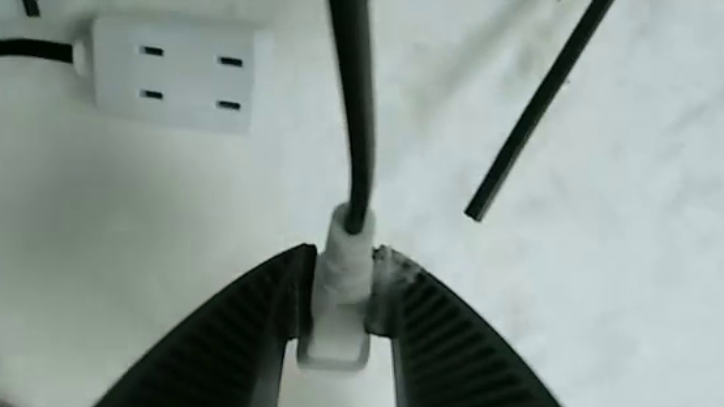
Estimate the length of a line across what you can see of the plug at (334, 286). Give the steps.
Actual size ≈ 1.2 cm
Endpoints: (314, 284), (371, 290)
Apparent size = √((371 − 314)² + (290 − 284)²) = 57 px
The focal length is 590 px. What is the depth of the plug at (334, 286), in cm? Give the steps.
Depth = focal length × actual size / apparent size = 590 × 1.2 / 57 = 12.4 cm
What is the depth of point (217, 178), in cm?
19.4
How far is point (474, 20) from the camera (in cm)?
17.5
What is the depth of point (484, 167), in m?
0.191
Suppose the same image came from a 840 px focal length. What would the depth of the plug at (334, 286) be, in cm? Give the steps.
Depth = focal length × actual size / apparent size = 840 × 1.2 / 57 = 17.7 cm
